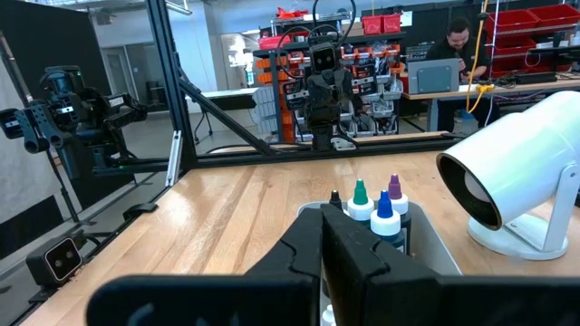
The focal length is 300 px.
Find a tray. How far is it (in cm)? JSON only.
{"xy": [430, 252], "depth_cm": 29.2}
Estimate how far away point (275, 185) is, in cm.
62.2
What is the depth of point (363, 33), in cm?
206.9
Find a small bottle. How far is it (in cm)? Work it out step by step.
Location: (385, 217)
Edge pixels: (370, 226), (399, 220)
Apparent size = √((399 − 370)² + (226 − 220)²) = 30 px
Real size ≈ 2.9 cm
Depth = focal length × real size / apparent size = 300 × 2.9 / 30 = 29.0 cm
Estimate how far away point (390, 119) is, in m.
2.245
